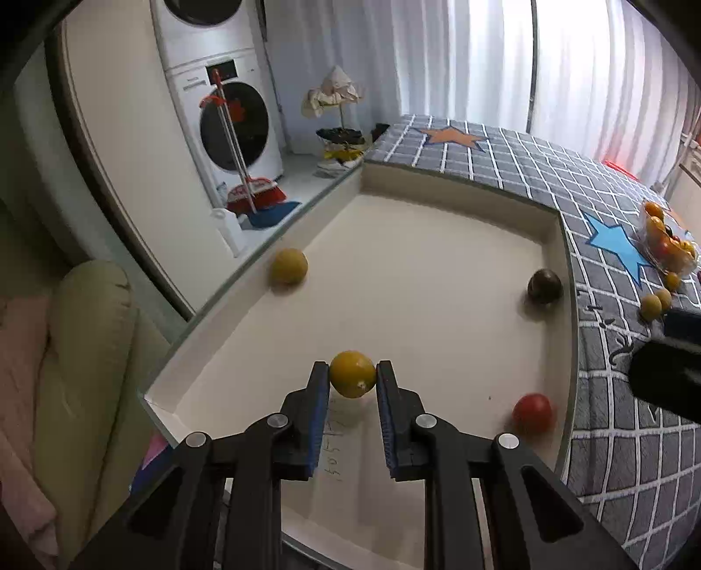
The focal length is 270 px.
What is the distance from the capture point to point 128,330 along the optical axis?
1.157 ft

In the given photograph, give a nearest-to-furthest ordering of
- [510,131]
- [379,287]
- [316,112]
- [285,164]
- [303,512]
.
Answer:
1. [303,512]
2. [379,287]
3. [510,131]
4. [316,112]
5. [285,164]

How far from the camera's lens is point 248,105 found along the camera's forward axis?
1.05 meters

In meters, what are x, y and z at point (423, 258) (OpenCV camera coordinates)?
(0.055, -0.032, 0.202)

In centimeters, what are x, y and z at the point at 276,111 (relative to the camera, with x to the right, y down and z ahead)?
(-54.0, -133.2, 151.7)

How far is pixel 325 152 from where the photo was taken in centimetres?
148.2

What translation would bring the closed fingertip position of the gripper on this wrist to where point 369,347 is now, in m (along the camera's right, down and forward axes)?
(0.010, -0.007, 0.028)

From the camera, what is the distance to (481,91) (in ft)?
3.26

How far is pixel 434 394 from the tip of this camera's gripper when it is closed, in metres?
0.05

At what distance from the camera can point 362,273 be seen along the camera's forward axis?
19.7 centimetres

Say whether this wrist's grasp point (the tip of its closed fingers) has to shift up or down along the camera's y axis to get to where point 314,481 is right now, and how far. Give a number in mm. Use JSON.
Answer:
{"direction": "down", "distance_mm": 55}

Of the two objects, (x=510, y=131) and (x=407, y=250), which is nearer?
(x=407, y=250)

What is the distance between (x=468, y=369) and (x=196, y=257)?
898mm

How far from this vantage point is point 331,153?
1454 millimetres

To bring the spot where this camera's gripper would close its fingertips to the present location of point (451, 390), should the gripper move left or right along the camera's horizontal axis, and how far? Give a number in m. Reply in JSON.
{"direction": "right", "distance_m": 0.055}

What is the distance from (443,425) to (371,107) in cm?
175.3

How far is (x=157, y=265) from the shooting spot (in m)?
0.65

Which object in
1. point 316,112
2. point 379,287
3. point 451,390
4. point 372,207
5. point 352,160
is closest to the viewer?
point 451,390

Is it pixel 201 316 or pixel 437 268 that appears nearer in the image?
pixel 201 316

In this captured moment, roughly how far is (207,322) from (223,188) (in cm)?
124.5

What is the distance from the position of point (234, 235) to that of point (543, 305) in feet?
3.75

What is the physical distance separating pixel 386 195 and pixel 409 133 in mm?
256

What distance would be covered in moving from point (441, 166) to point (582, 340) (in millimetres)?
275

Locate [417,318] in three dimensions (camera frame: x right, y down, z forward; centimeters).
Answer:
(4.1, 1.2, 16.8)

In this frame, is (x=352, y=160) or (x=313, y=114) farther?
(x=352, y=160)

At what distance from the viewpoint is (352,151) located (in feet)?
4.59

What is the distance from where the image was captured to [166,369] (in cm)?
12.7
